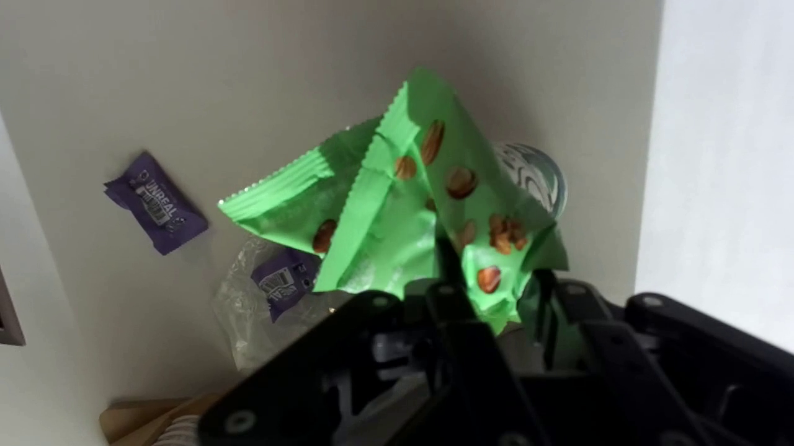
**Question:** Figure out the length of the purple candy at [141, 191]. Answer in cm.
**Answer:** 7.0

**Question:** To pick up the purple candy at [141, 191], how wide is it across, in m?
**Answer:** 0.039

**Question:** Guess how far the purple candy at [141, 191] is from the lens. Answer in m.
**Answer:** 0.349

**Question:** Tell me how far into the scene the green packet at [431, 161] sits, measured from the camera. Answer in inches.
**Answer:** 6.3

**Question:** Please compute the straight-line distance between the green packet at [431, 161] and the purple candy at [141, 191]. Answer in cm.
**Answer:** 28.2

